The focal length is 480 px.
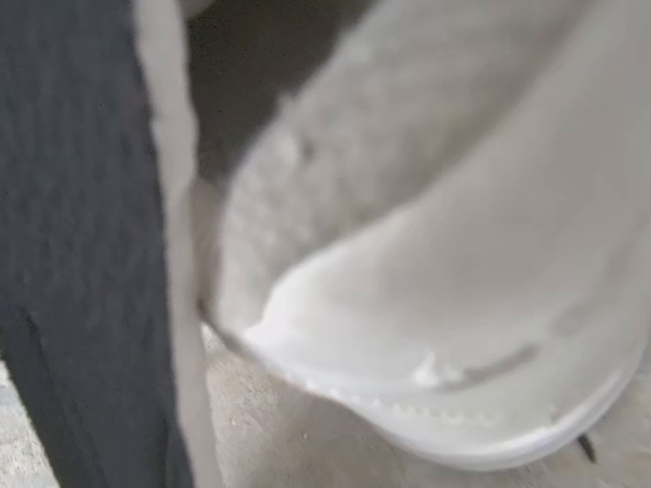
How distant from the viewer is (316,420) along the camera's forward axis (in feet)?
0.486

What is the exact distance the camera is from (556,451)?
0.119 m

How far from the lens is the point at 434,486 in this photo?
5.00 inches

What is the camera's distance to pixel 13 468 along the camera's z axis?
0.654 ft

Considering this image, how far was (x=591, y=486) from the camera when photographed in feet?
0.373

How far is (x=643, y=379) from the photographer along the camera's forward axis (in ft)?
0.390

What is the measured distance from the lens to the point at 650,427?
0.114 metres

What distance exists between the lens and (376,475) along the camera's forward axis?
13.4 centimetres
